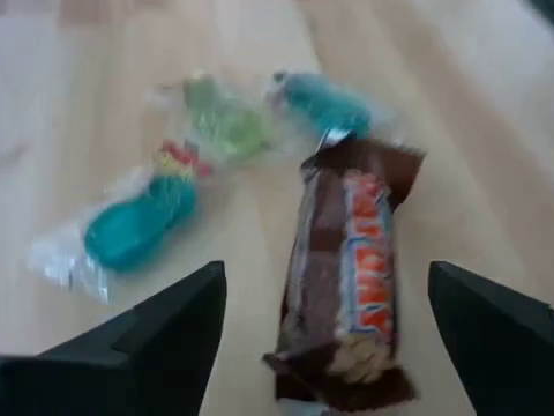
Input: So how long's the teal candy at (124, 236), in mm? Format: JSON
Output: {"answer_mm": 41}
